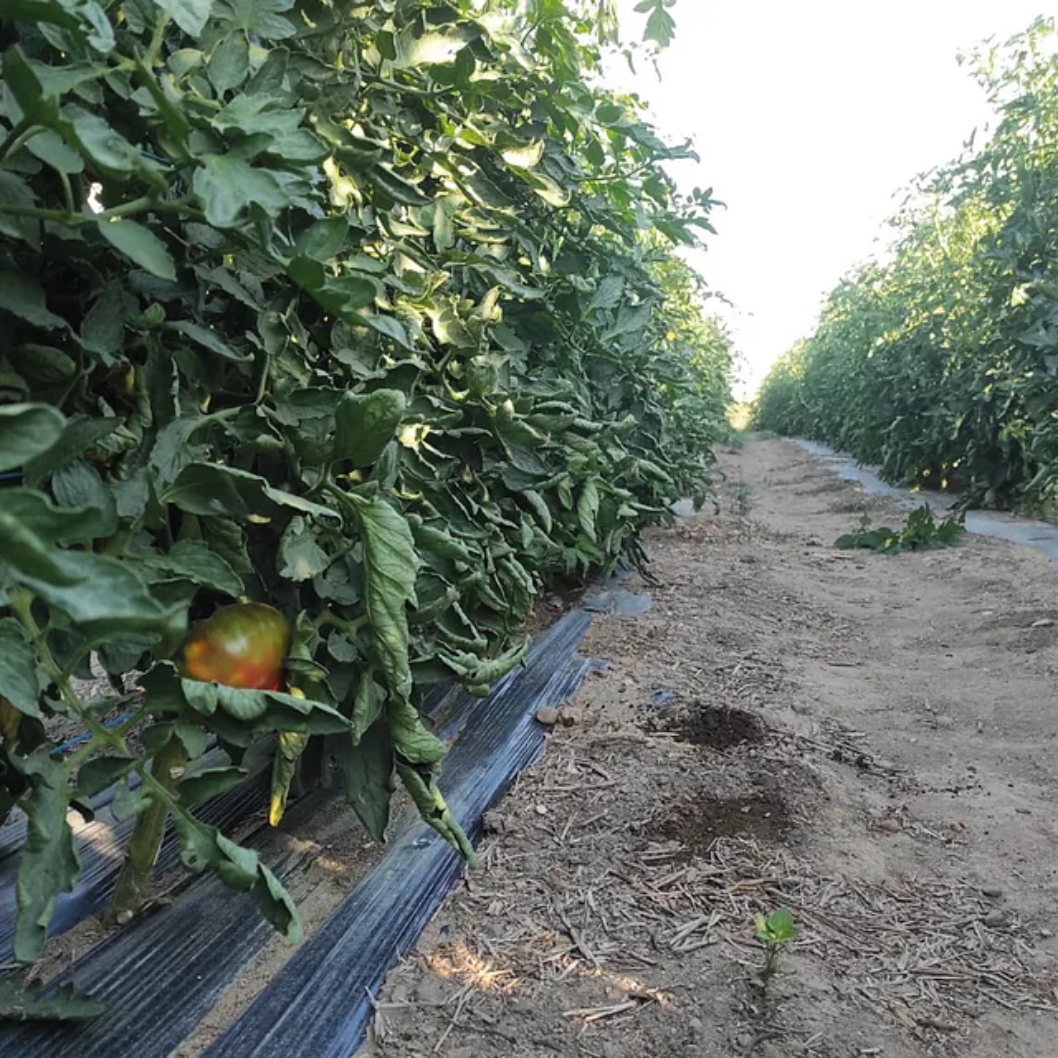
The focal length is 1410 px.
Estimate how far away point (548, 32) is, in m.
1.482
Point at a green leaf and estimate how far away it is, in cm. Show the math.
Position in the image: (43, 852)
Endpoints: (33, 961), (48, 748)
Size in pixels = sqrt((48 - 33)**2 + (961 - 748)**2) = 214 px
True size ~ 12.0 cm
Depth = focal length * true size / size in pixels = 1410 * 12.0 / 214 = 79.1 cm
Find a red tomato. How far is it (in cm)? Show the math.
Position in the image: (238, 647)
Endpoints: (181, 658), (290, 637)
Size in pixels = sqrt((290 - 181)**2 + (658 - 637)**2) = 111 px
True size ~ 7.4 cm
Depth = focal length * true size / size in pixels = 1410 * 7.4 / 111 = 94.0 cm
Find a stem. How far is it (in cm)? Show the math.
Position in the image: (146, 834)
Endpoints: (118, 923), (176, 738)
Size in pixels = sqrt((176 - 118)**2 + (923 - 738)**2) = 194 px
True size ~ 14.3 cm
Depth = focal length * true size / size in pixels = 1410 * 14.3 / 194 = 103.9 cm
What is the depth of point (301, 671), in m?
0.966
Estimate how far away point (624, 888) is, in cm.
123.4
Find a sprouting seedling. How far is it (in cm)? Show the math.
Position in the image: (774, 938)
Endpoints: (766, 979), (781, 908)
Size in pixels = sqrt((781 - 766)**2 + (979 - 908)**2) = 73 px
True size ~ 5.5 cm
Depth = focal length * true size / size in pixels = 1410 * 5.5 / 73 = 106.2 cm
